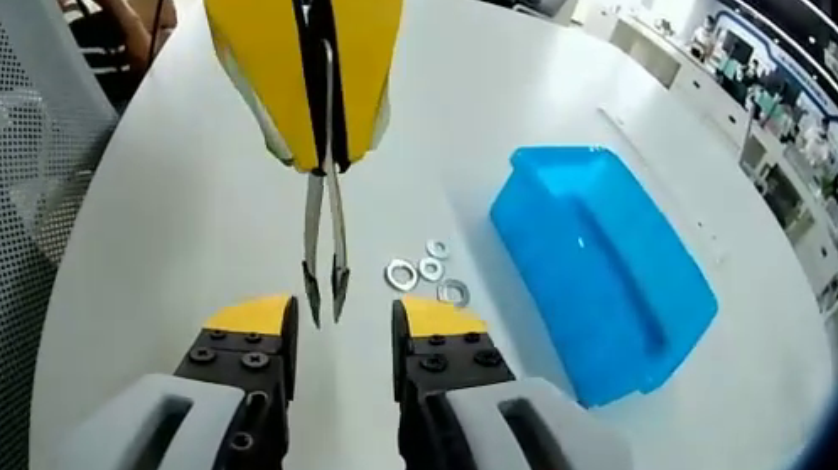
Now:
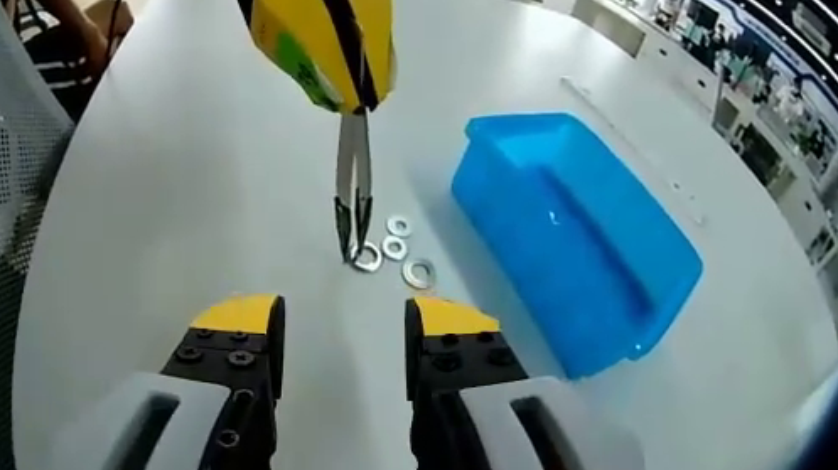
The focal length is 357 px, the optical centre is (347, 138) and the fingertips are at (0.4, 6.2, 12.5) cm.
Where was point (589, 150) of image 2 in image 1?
[620, 183]
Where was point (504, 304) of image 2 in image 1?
[530, 330]
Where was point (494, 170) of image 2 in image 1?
[532, 198]
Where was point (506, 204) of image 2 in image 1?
[540, 232]
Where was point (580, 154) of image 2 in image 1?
[612, 186]
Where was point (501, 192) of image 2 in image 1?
[536, 220]
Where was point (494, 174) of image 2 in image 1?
[531, 202]
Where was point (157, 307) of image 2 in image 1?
[183, 312]
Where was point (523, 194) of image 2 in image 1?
[556, 223]
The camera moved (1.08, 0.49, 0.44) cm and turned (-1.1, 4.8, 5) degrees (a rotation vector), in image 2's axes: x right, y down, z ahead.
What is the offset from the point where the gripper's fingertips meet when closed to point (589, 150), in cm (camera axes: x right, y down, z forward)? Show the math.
Match in image 1: (620, 183)
Lens distortion: too large to triangulate
Depth ≈ 22.8 cm
Right of the camera ≈ 18.5 cm
Down from the camera ≈ 0.9 cm
Offset = (right, down, depth) − fingertips = (18.5, 0.9, 22.8) − (0.4, 6.2, 12.5) = (18.1, -5.3, 10.3) cm
Between the fingers? no
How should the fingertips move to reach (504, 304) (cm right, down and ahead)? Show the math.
Match in image 1: (530, 330)
Lens distortion: too large to triangulate
Depth ≈ 16.6 cm
Right of the camera ≈ 8.6 cm
Down from the camera ≈ 9.0 cm
Offset = (right, down, depth) − fingertips = (8.6, 9.0, 16.6) − (0.4, 6.2, 12.5) = (8.2, 2.8, 4.1) cm
Between the fingers? no
